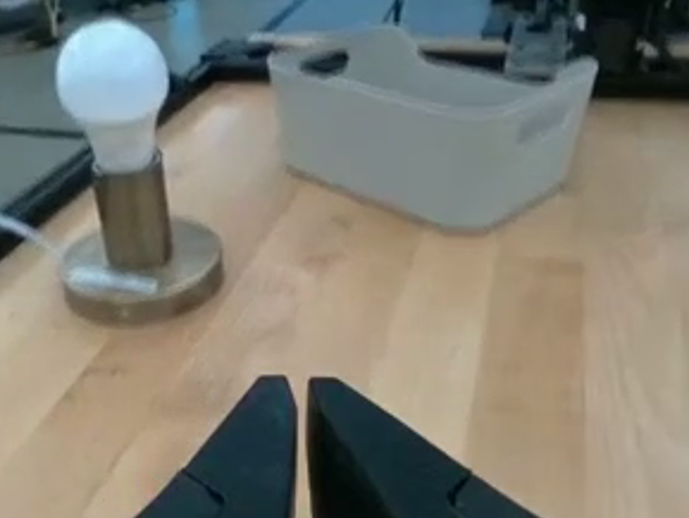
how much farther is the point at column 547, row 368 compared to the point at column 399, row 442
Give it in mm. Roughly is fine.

311 mm

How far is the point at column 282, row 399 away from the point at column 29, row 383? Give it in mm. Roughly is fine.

325 mm

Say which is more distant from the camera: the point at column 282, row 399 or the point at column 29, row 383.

the point at column 29, row 383

